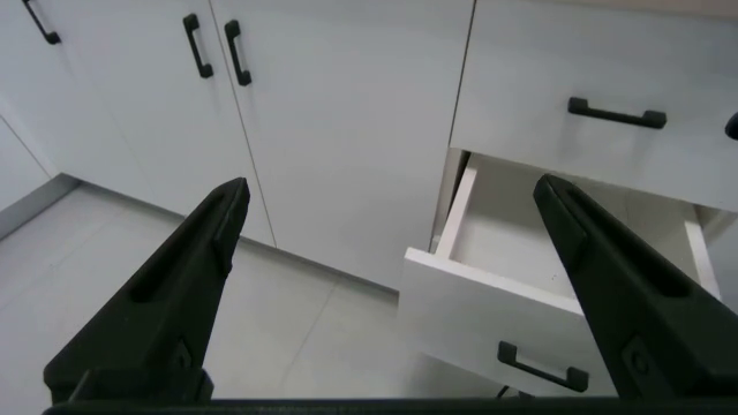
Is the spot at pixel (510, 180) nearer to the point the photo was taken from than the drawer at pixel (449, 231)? nope
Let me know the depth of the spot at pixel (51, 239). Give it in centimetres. approx. 105.6 centimetres
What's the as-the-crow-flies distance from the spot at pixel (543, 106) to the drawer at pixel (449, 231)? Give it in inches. approx. 7.8 inches
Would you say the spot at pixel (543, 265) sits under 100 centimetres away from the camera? yep
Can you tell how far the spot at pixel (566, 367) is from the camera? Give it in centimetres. approx. 44.5 centimetres
